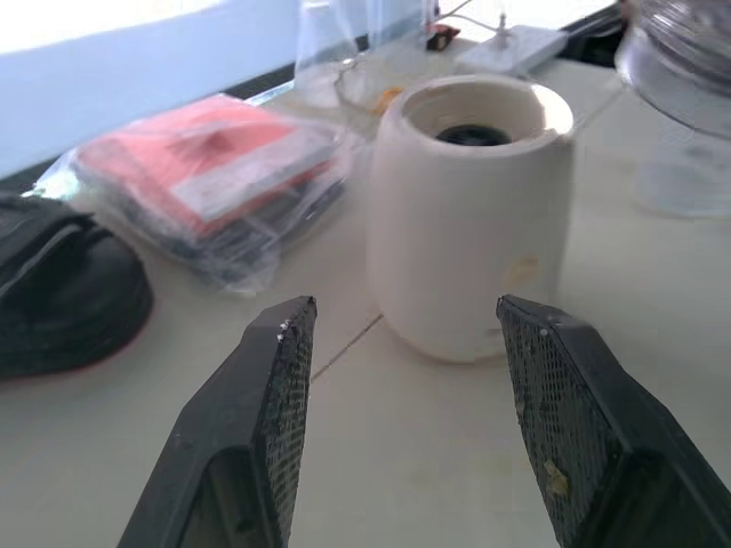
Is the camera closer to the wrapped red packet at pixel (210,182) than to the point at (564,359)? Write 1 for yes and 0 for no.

0

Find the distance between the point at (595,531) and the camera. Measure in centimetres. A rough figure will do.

6 centimetres

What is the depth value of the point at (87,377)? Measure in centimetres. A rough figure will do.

35 centimetres

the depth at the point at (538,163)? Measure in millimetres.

229 millimetres

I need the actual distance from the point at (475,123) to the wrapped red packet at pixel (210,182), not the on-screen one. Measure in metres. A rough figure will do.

0.22 metres

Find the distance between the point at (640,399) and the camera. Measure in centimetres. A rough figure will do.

6 centimetres

